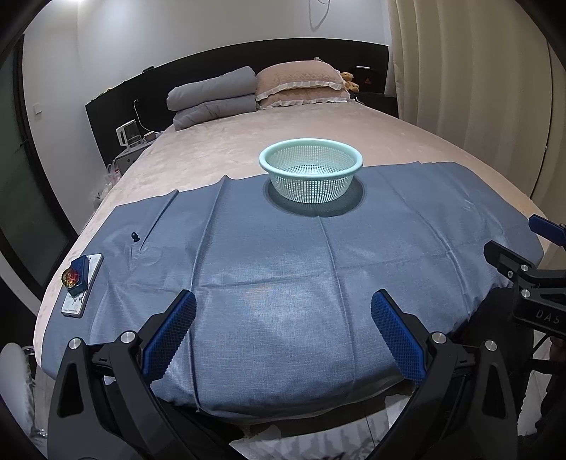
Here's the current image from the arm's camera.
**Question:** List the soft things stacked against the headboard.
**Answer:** grey pillows, pinkish-brown frilled pillows

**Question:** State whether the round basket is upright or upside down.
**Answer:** upright

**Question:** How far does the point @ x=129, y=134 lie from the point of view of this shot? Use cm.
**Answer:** It's roughly 134.6 cm from the lens.

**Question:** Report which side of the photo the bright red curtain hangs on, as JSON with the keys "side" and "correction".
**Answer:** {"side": "right", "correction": "the curtain is beige, not bright red"}

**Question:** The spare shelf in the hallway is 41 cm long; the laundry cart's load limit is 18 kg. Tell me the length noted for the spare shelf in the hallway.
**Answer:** 41 cm

